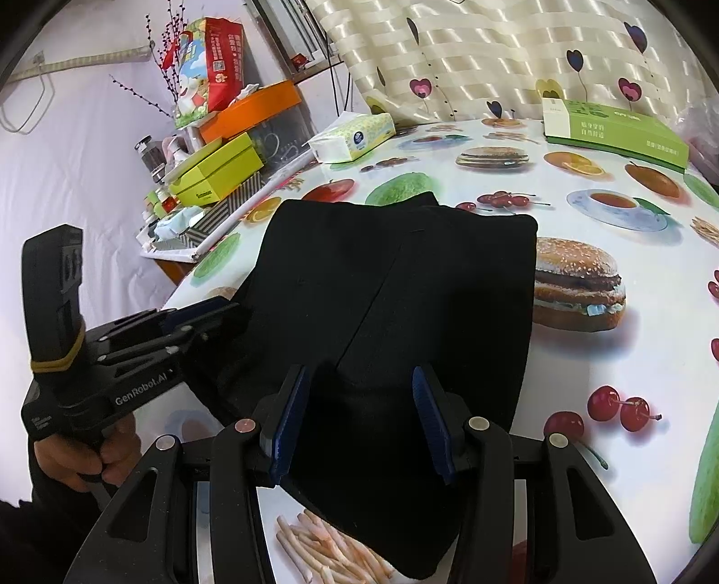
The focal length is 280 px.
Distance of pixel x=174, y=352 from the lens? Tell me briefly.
Relative to the camera, pixel x=174, y=352 sits at a depth of 4.7 inches.
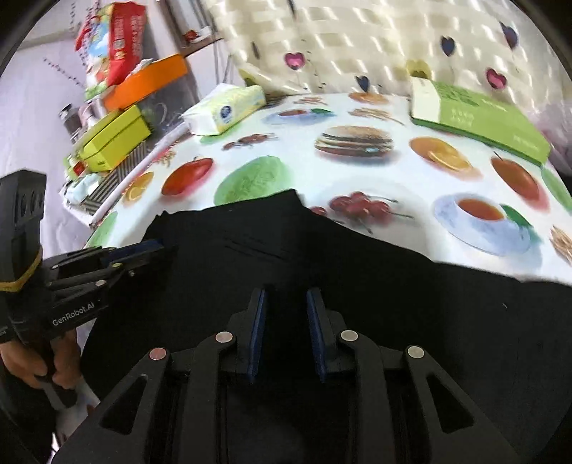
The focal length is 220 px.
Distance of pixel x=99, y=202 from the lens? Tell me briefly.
Relative to the camera, pixel x=99, y=202 sits at a depth of 13.7 inches.
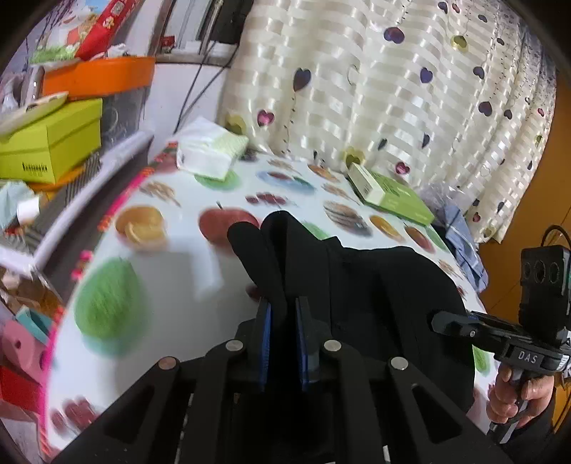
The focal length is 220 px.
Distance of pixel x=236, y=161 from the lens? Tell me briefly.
Relative to the camera, pixel x=236, y=161 sits at a depth of 16.0 inches.
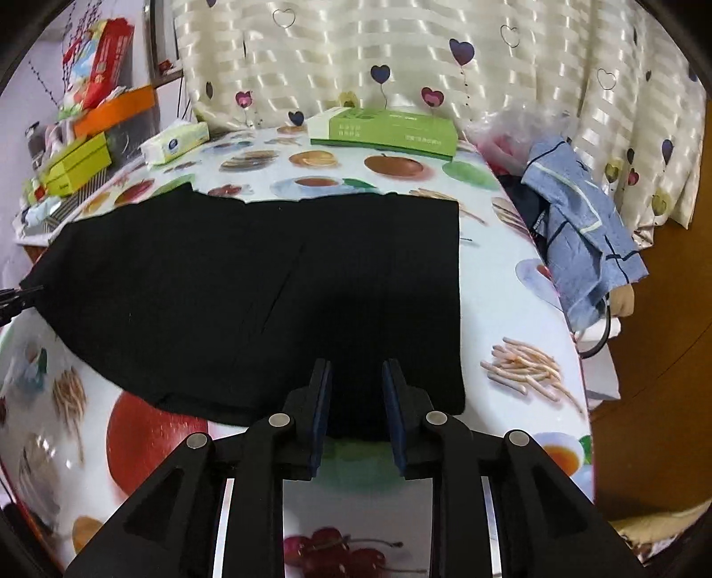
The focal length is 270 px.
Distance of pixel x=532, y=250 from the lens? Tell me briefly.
Relative to the camera, pixel x=532, y=250 sits at a depth of 8.6 inches.
